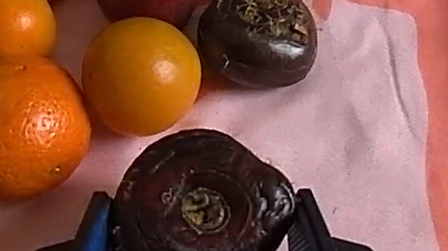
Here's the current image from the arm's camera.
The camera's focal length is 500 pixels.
Q1. If the gripper is at the image centre, which way, left or right, must it move in the image to get away from the dull orange fruit at (139, 67)?
A1. Right.

Q2. Which side edge of the image is the dull orange fruit at (139, 67) close to, left or right?
A2. Left.

